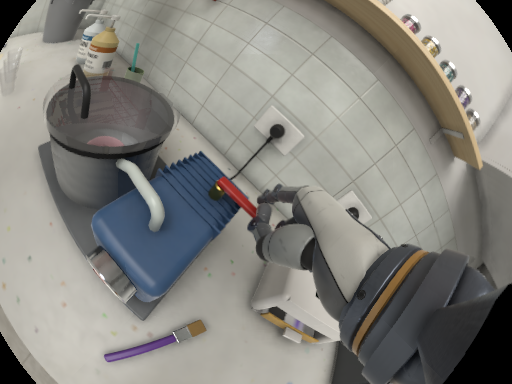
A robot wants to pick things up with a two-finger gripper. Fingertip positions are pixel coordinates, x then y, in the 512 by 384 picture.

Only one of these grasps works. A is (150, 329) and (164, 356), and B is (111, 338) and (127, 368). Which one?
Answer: A

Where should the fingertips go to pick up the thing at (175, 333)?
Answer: [[150, 333], [162, 354]]

